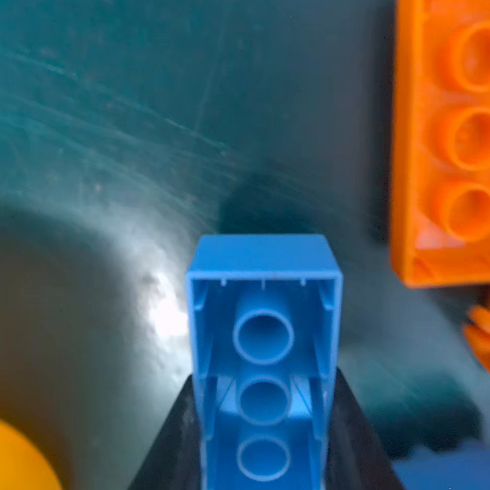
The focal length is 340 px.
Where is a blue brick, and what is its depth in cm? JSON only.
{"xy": [274, 469], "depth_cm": 8.4}
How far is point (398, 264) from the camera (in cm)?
8.7
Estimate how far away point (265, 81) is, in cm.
8.6
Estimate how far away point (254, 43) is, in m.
0.084
